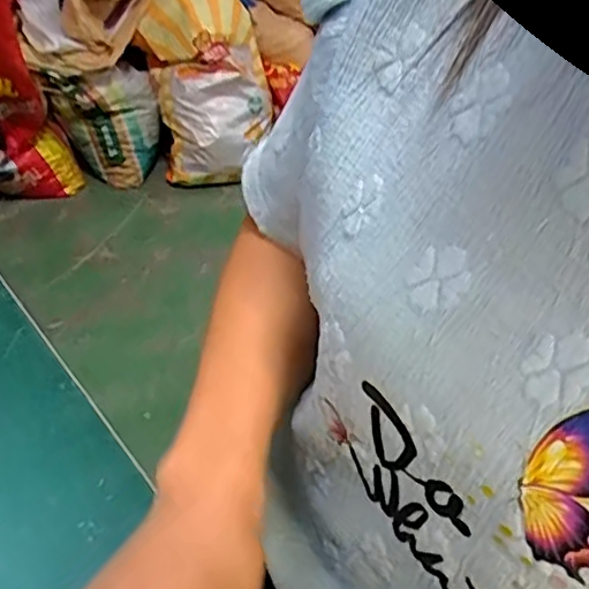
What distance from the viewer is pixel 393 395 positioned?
0.239 meters

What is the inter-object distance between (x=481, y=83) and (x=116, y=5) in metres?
1.752

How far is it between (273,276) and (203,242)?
133.8 centimetres

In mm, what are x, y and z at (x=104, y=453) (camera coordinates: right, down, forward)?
(-106, 88, 361)

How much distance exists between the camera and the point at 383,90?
0.257m

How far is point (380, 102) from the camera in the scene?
10.10 inches

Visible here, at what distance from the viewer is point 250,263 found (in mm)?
396

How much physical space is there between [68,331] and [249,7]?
1022 millimetres

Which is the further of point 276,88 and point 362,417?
point 276,88

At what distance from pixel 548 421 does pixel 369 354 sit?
0.220 ft

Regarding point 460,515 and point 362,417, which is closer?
point 460,515

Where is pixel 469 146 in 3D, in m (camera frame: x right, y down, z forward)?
(0.059, -0.050, 0.221)

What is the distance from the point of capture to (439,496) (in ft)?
0.805

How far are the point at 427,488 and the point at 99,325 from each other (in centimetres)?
130.6

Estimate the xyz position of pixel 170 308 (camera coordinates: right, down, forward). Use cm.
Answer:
(-29.1, 3.2, 151.8)

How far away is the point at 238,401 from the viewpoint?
1.021 ft

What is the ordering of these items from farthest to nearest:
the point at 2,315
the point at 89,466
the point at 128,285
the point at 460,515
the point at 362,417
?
the point at 128,285 → the point at 2,315 → the point at 89,466 → the point at 362,417 → the point at 460,515

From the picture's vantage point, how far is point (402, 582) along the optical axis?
0.297 m

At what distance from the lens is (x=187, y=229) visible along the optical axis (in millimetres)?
1744

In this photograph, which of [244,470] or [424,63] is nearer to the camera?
[424,63]

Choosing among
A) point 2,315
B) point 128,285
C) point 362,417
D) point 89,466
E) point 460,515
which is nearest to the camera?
point 460,515

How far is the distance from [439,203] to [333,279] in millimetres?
54

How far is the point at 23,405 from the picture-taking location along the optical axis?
1.263 feet
